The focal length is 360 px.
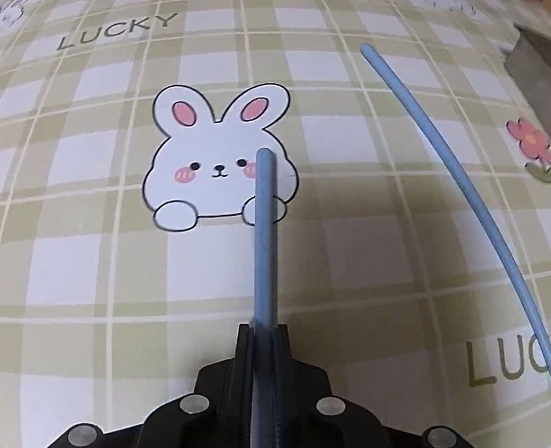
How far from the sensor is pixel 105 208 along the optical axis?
5.98 inches

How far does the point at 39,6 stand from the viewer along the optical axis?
0.25m

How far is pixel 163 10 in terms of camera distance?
0.778ft

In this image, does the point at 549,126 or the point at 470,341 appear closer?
the point at 470,341

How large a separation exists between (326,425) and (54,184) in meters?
0.16

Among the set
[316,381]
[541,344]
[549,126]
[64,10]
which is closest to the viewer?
[316,381]

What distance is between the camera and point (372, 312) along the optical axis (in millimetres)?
138

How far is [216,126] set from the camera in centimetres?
17.8

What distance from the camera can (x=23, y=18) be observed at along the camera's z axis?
0.798ft

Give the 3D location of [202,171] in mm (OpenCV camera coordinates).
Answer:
(-34, -25, 165)

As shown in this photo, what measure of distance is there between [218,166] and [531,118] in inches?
8.94

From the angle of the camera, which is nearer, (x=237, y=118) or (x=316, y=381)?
(x=316, y=381)

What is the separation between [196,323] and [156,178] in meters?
0.07

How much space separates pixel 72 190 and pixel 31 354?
0.08m

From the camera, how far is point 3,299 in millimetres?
127

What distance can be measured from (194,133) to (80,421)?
141 millimetres

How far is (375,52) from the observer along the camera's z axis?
0.722 ft

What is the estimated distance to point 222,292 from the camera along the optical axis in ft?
0.45

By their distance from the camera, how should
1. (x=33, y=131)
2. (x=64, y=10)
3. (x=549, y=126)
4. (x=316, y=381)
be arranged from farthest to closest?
1. (x=64, y=10)
2. (x=549, y=126)
3. (x=33, y=131)
4. (x=316, y=381)

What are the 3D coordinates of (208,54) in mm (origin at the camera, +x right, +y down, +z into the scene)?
(-41, -107, 208)

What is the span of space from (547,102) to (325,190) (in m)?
0.19

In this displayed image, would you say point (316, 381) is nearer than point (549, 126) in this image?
Yes

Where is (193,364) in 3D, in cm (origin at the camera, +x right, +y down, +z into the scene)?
(-3.0, 5.2, 12.4)
